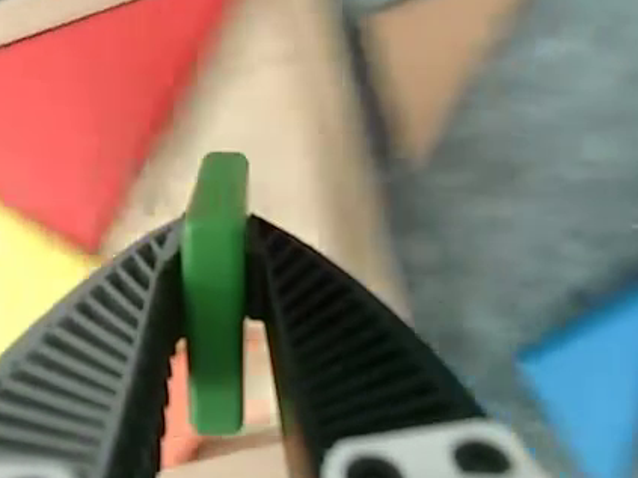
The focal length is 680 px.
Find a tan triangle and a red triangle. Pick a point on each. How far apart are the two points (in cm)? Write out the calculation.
Tan triangle: at (426, 44), depth ≈ 14.0 cm
Red triangle: at (50, 119), depth ≈ 15.2 cm
Offset in the image plane ≈ 8.3 cm
Depth offset = 15.2 - 14.0 = 1.2 cm
Straight-line distance = sqrt(offset in the image plane^2 + depth offset^2) = sqrt(8.3^2 + 1.2^2) = 8.4 cm
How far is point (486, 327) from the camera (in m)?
0.15
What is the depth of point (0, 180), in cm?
15.5
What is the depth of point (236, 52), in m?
0.15
